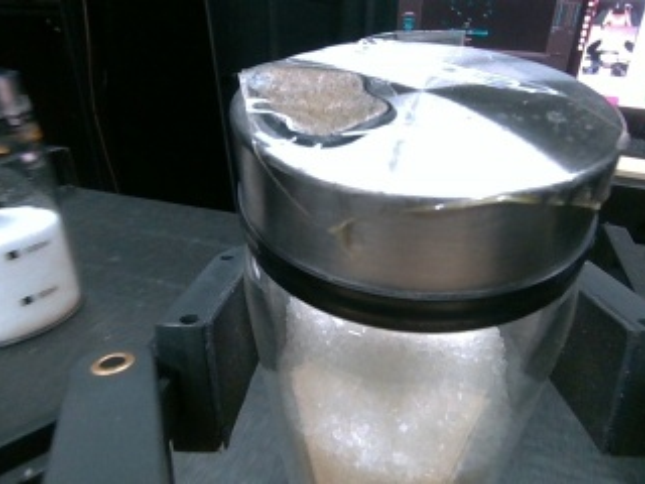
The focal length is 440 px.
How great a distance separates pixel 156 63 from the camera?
1.393 meters

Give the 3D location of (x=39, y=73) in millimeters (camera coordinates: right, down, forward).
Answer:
(-758, -453, 1237)

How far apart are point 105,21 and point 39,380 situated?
1408 millimetres

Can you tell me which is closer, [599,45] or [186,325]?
[186,325]

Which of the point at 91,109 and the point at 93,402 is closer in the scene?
the point at 93,402

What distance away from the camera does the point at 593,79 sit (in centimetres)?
152.2

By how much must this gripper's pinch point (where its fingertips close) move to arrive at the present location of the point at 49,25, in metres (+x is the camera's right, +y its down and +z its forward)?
(-0.730, -0.575, 1.092)

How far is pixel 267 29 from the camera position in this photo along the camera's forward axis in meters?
1.552

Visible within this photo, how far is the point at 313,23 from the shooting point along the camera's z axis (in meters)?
1.792

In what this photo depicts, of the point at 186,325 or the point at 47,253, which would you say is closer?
the point at 186,325

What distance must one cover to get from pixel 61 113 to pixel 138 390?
57.84 inches

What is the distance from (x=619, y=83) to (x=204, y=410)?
1.861 m

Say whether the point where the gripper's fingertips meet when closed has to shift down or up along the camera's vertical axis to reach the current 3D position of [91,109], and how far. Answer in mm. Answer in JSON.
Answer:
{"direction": "up", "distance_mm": 386}

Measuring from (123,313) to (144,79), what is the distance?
1372 millimetres

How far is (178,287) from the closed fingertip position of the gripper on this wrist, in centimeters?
16.6

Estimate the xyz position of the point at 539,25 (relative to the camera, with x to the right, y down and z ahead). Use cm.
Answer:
(81.7, -81.8, 157.9)

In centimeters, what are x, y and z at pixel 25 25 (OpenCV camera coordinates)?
(-76.1, -55.9, 118.8)

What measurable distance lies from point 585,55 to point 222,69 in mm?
1333

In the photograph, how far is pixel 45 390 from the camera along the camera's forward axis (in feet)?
0.585

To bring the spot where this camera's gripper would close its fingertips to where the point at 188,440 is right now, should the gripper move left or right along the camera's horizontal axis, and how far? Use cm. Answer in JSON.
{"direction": "left", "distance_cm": 4.1}

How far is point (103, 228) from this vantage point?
312mm

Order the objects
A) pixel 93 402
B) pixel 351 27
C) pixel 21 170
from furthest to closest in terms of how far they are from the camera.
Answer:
1. pixel 351 27
2. pixel 21 170
3. pixel 93 402

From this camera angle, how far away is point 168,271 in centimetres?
26.1

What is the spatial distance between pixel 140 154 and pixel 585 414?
1.590 m

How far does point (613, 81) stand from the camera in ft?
4.857

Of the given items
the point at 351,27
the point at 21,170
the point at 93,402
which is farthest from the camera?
the point at 351,27

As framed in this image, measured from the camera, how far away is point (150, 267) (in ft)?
0.873
